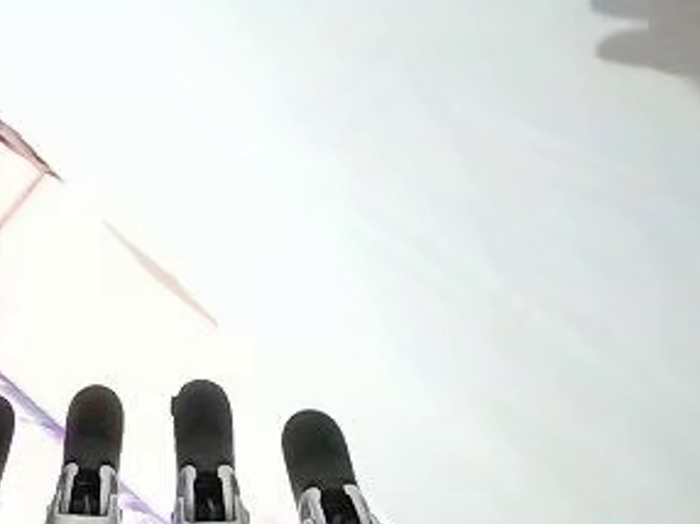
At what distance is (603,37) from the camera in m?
0.262

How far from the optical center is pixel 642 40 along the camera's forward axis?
0.258 meters

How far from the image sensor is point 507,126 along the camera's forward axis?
305mm

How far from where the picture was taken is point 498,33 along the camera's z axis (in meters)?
0.276

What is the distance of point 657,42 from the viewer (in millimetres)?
256

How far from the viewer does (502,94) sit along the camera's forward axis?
0.964ft

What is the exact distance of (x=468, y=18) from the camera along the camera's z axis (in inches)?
10.84

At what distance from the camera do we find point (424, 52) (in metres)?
0.295

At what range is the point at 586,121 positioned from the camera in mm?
289
